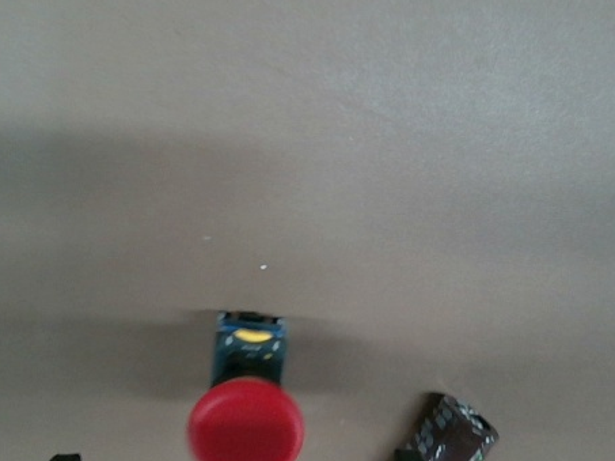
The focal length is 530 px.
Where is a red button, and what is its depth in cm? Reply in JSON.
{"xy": [245, 424], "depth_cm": 16.9}
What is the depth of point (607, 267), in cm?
23.9
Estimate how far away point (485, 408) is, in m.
0.255
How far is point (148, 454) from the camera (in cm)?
25.3
